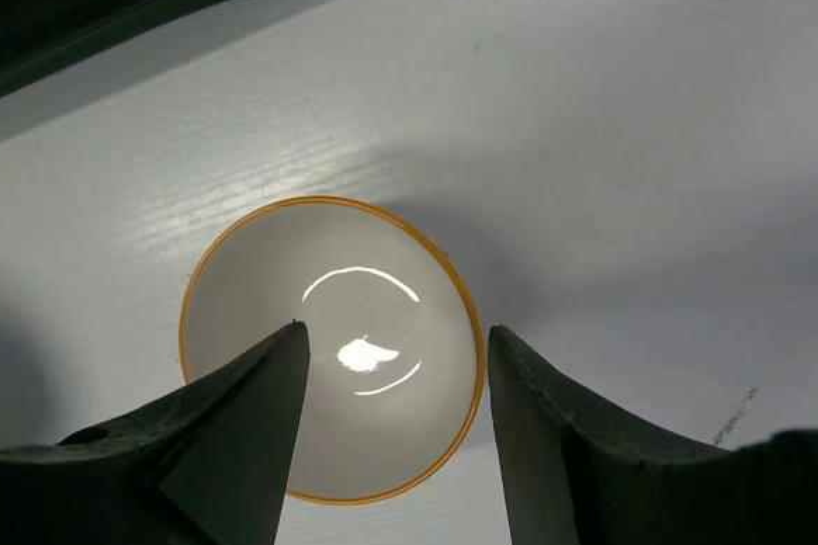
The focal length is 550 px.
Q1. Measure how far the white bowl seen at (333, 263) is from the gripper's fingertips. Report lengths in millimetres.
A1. 100

